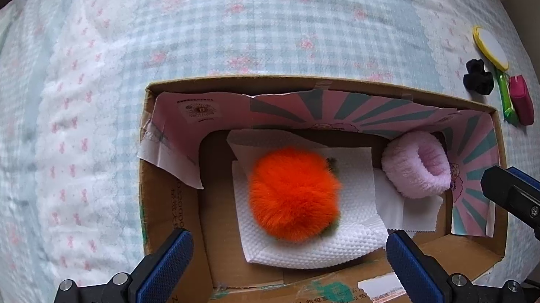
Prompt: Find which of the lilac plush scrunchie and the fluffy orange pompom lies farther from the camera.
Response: I think the lilac plush scrunchie.

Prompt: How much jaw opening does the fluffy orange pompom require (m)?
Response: I'd say 0.065 metres.

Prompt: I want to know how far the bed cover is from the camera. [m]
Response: The bed cover sits about 0.209 metres away.

